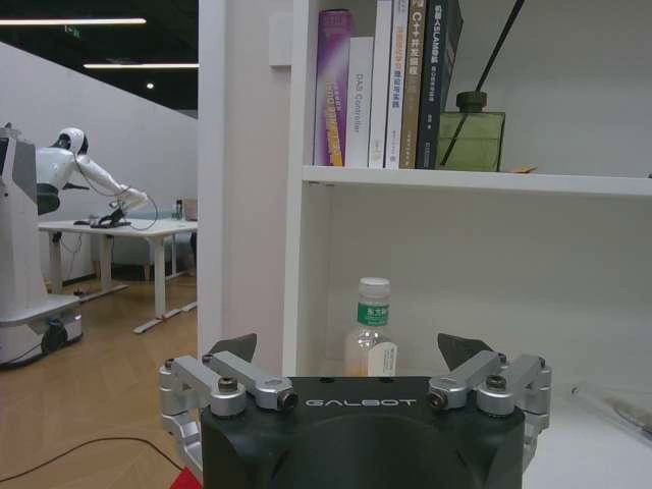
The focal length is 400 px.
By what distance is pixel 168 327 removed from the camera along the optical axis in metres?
3.03

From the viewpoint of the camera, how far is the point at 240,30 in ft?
2.37

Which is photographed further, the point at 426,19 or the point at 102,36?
the point at 102,36

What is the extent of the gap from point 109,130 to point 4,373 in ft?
9.70

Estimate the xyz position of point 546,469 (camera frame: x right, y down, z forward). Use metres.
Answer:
(0.262, 0.262, 0.474)

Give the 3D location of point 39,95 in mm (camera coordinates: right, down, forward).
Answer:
(-2583, -1389, 3548)

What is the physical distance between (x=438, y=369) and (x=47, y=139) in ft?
13.73

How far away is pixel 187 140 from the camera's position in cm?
569.8

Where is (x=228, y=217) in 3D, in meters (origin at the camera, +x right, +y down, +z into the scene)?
(-0.191, -0.063, 0.775)

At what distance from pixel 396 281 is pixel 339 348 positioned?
6.61 inches

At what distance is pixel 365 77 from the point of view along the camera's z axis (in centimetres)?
51.3

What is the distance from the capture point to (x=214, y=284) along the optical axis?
785 mm

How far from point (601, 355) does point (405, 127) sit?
0.53m

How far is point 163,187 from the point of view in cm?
519.8

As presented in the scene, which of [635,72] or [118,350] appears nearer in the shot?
[635,72]

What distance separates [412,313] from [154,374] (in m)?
1.94

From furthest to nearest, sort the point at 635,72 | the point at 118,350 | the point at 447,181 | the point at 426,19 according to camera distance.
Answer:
the point at 118,350 > the point at 635,72 > the point at 426,19 > the point at 447,181

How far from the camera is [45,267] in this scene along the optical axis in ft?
11.41

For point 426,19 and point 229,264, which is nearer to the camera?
point 426,19

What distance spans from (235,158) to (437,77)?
1.337ft

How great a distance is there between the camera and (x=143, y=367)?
2.36 meters

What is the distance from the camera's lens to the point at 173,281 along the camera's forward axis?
14.537 ft

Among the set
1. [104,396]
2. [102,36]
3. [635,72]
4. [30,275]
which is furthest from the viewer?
[102,36]
